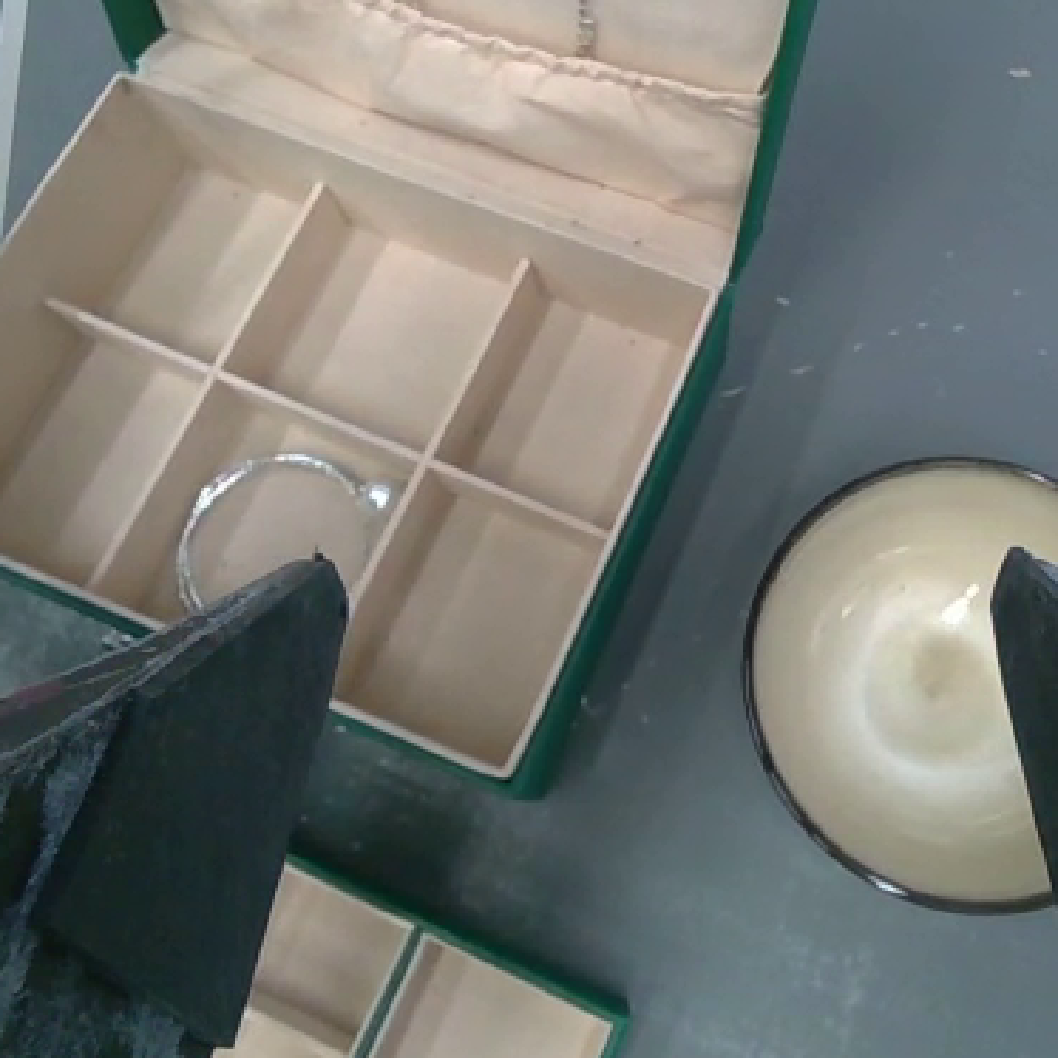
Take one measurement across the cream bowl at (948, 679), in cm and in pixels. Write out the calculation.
Real span ≈ 12.8 cm
Edges: (843, 861), (1040, 475)
Apparent span = √((1040 − 843)² + (861 − 475)²) = 433 px
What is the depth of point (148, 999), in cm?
9.6
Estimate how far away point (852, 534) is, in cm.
34.2
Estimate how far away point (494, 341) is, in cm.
38.8
